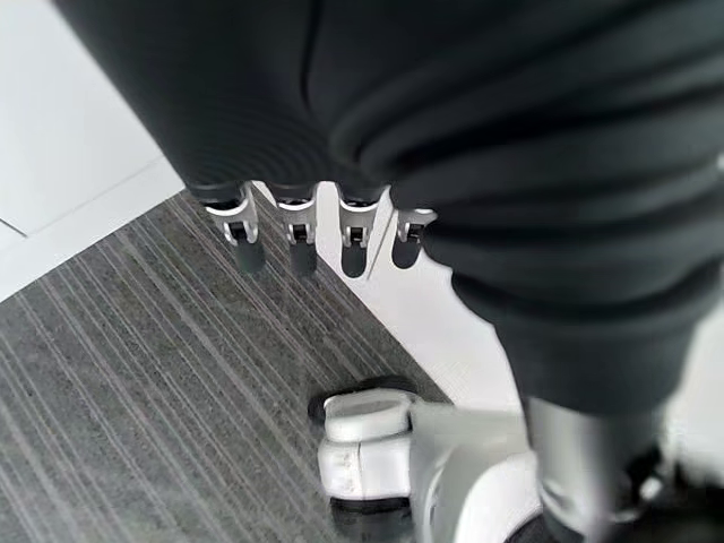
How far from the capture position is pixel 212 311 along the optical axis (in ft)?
2.112

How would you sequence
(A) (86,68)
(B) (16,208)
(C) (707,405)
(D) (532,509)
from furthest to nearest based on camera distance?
(B) (16,208) > (A) (86,68) > (C) (707,405) > (D) (532,509)

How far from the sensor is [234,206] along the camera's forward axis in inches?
5.00

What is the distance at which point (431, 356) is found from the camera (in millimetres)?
633

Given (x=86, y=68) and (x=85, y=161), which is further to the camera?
(x=85, y=161)

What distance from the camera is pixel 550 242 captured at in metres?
0.063

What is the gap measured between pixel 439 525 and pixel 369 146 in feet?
0.581

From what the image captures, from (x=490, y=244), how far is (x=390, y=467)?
241mm

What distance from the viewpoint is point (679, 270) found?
2.48 inches

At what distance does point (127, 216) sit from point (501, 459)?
75.5 centimetres

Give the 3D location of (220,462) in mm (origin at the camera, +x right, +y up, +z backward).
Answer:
(-243, -275, -576)

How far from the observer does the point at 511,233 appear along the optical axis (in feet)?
0.218

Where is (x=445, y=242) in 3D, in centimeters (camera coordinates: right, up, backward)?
(1.7, 1.1, -7.8)

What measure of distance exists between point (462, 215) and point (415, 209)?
0.011m

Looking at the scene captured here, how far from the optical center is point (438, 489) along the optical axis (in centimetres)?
17.8

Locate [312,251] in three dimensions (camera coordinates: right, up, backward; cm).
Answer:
(-3.3, 2.4, -20.6)

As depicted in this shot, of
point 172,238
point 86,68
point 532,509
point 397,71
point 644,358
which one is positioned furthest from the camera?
point 172,238

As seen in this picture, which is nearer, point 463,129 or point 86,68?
point 463,129

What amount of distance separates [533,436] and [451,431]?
0.095 m

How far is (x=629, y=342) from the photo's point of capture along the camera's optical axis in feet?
0.241

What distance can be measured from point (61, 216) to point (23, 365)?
0.271 metres

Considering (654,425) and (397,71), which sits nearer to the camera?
(397,71)

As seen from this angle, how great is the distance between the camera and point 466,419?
201 millimetres
